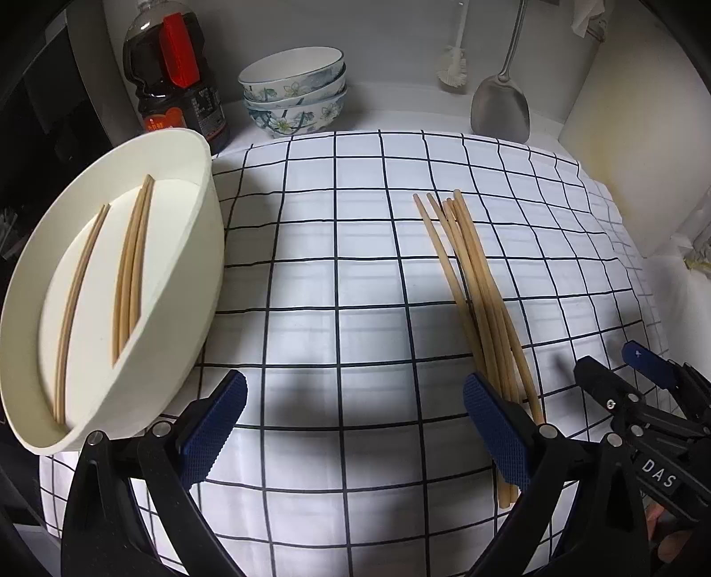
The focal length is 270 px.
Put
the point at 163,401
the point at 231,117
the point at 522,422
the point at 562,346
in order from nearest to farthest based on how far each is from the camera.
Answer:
the point at 522,422 < the point at 163,401 < the point at 562,346 < the point at 231,117

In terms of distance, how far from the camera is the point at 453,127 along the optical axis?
31.7 cm

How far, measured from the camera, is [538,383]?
0.517 ft

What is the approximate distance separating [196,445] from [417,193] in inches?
9.67

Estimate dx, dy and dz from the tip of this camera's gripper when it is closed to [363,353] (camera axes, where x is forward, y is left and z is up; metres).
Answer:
(0.038, -0.005, -0.001)

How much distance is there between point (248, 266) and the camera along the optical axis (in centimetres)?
19.5

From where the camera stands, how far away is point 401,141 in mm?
248

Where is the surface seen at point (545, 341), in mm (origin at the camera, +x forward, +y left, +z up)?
(172, -146, -34)

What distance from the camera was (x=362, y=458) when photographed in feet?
0.454

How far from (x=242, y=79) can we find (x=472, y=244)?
0.282 meters

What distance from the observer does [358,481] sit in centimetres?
13.1

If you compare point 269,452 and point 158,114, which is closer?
point 269,452

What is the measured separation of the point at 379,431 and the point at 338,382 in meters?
0.039

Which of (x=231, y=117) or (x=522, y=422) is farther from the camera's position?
(x=231, y=117)

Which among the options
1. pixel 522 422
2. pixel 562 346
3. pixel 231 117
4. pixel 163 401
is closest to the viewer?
pixel 522 422

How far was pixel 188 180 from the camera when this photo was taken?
0.682 ft

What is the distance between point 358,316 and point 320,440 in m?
0.083

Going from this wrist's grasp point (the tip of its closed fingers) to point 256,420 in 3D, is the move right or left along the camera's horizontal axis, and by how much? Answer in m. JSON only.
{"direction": "left", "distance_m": 0.060}

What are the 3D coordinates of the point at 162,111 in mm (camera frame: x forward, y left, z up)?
(185, 208, 200)

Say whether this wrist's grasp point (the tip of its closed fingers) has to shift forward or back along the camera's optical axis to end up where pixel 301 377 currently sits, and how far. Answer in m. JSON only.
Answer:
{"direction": "forward", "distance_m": 0.029}

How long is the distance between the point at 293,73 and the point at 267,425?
34.5cm

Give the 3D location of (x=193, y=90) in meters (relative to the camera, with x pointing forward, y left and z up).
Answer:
(0.190, 0.174, 0.222)

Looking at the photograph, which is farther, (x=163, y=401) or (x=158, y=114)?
(x=158, y=114)

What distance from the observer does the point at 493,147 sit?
0.830 ft

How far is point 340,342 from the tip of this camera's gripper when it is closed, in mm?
42

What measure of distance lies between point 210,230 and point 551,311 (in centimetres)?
25.6

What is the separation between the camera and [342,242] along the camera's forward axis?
0.207 m
